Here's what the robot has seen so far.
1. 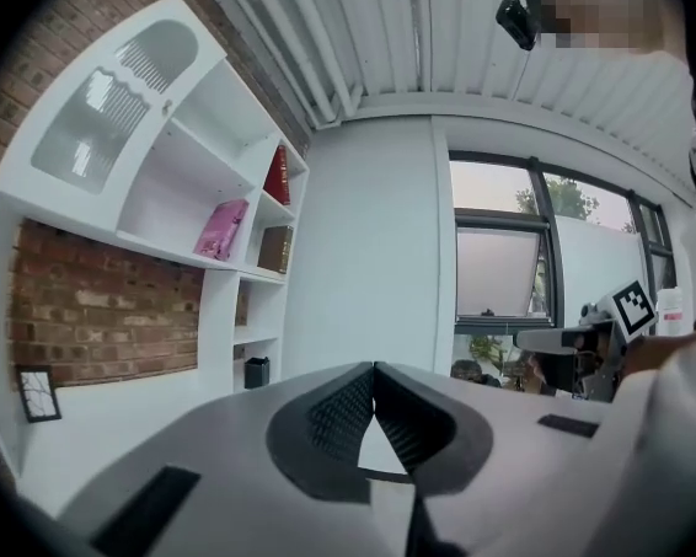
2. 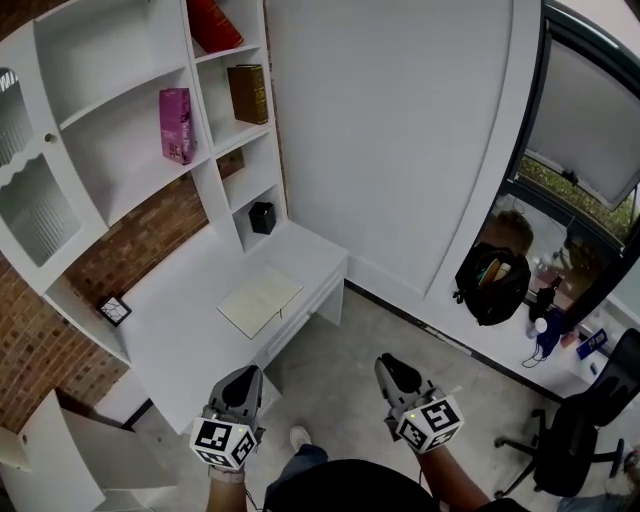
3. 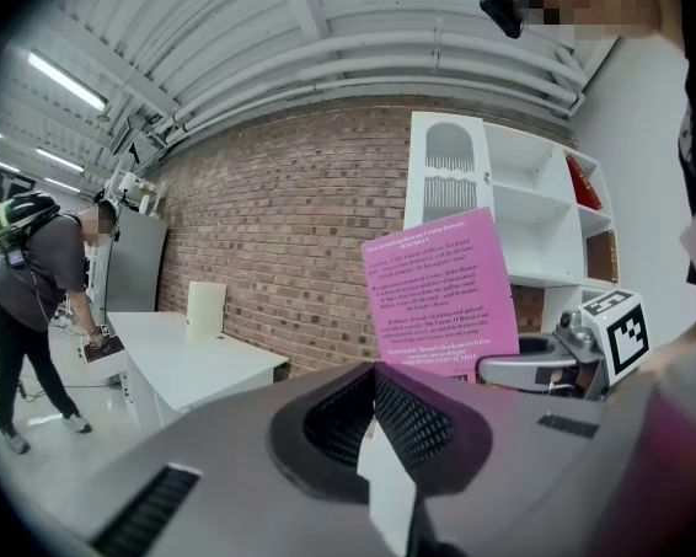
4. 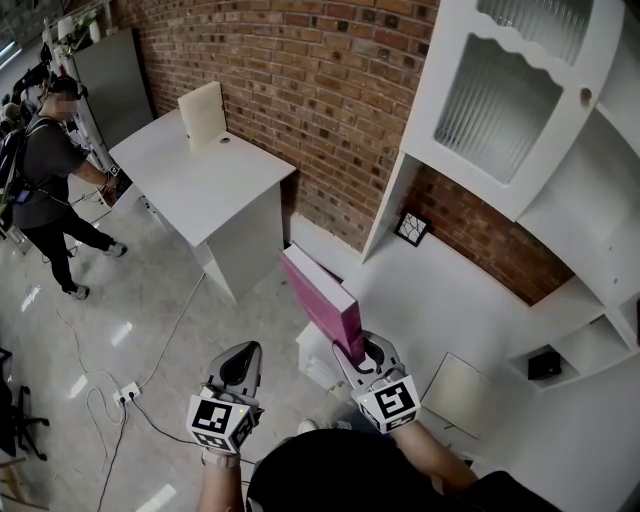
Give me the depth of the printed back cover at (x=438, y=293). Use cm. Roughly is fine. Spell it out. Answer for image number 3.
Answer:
nineteen centimetres
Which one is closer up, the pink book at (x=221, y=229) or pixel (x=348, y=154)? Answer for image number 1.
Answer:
the pink book at (x=221, y=229)
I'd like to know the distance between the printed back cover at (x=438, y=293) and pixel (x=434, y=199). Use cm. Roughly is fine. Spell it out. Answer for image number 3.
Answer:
forty-eight centimetres
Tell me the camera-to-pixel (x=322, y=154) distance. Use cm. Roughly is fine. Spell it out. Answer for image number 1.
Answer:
one hundred thirty-seven centimetres
